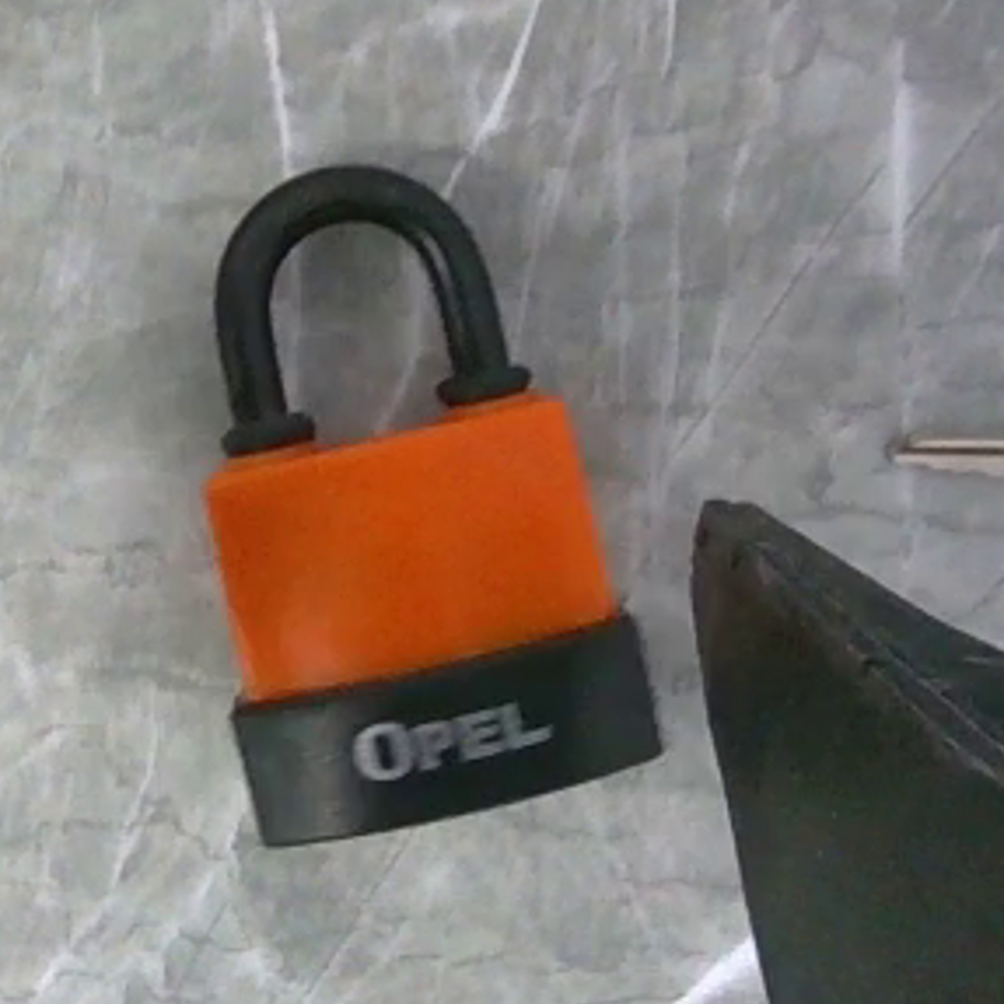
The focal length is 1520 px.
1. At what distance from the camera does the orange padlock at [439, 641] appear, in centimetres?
Roughly 16.4cm.
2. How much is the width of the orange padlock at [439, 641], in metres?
0.041m
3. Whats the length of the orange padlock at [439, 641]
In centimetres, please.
About 7.2cm.
